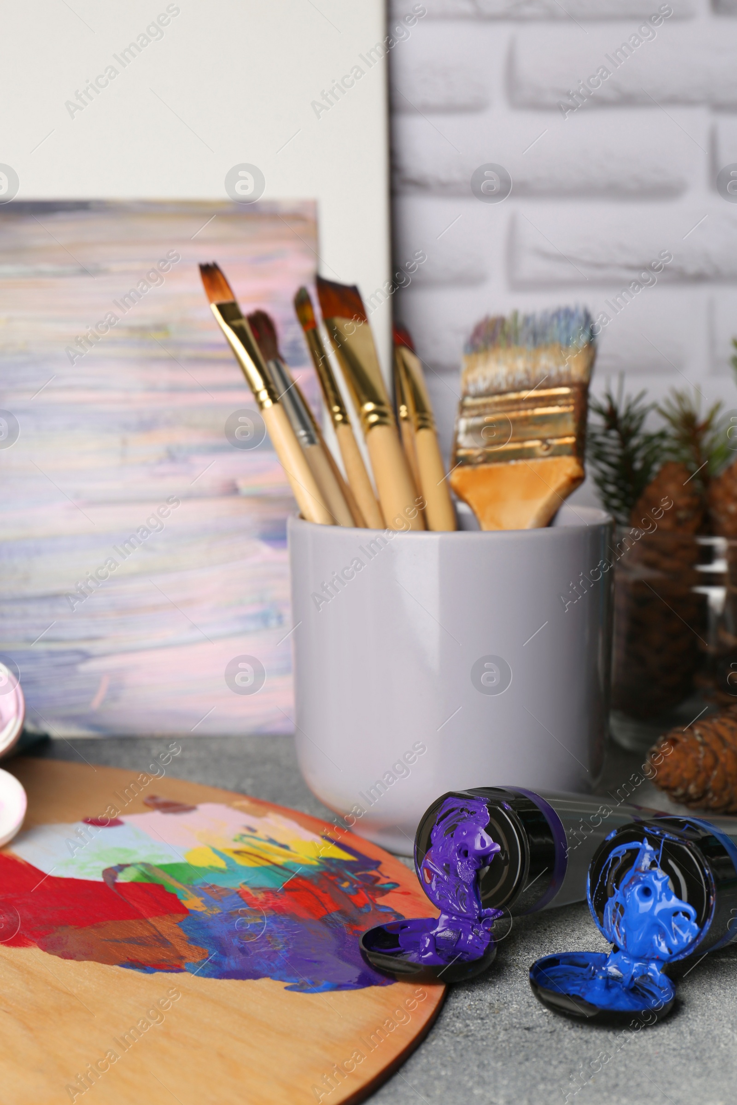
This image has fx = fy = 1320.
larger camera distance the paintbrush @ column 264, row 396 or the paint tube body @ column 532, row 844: paintbrush
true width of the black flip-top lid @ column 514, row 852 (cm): 3.4
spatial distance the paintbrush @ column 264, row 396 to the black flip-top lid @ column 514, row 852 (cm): 15.5
